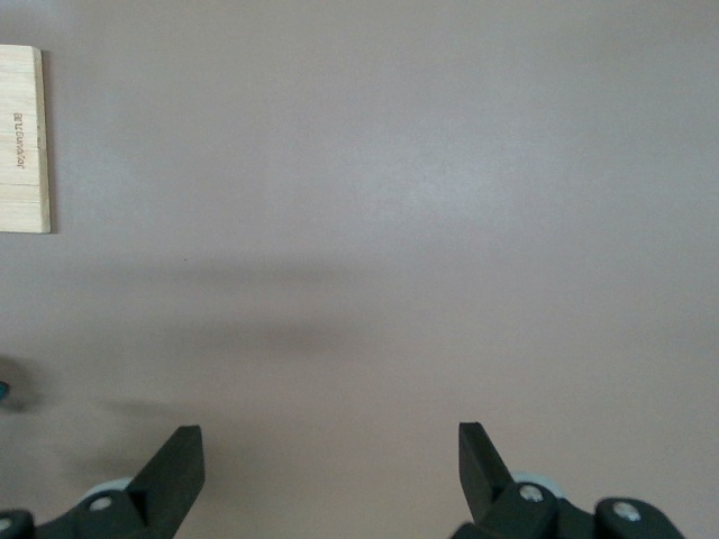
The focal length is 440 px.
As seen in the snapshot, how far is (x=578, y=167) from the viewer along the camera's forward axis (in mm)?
589

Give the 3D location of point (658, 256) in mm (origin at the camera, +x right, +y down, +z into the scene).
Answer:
(416, -21, 604)

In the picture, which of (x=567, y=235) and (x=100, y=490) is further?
(x=567, y=235)

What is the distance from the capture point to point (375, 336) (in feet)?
2.021

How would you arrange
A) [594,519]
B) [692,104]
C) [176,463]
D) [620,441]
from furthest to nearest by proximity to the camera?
[620,441], [692,104], [176,463], [594,519]

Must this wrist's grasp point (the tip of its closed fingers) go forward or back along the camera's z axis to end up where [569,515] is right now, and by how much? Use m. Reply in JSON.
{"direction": "back", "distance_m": 0.060}

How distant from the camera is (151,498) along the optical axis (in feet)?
0.387

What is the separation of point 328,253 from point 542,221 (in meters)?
0.297

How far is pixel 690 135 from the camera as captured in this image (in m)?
0.584

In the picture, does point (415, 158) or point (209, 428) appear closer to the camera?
point (415, 158)

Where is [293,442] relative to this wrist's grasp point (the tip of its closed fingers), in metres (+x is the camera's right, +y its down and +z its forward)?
(-0.090, 0.192, 0.471)

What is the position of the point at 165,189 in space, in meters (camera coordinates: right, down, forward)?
(-0.268, -0.112, 0.589)

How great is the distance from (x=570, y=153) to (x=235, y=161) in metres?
0.453

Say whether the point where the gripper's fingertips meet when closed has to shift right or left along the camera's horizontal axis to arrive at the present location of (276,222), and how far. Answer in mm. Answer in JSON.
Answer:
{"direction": "left", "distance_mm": 106}

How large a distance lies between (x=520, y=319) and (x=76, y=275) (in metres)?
0.626

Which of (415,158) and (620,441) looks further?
(620,441)

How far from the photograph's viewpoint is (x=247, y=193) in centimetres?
59.1

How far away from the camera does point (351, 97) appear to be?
1.890 feet

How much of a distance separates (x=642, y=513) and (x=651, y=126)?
639 millimetres

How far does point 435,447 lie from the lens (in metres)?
0.637

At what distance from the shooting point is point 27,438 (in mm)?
631

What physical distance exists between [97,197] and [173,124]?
146 mm

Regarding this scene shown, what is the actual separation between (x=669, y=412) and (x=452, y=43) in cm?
61.0

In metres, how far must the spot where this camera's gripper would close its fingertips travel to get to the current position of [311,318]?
0.453

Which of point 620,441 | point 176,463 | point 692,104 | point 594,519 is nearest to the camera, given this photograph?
point 594,519

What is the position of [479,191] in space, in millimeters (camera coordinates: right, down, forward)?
(159, -109, 592)

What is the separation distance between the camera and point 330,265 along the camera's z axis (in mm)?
603
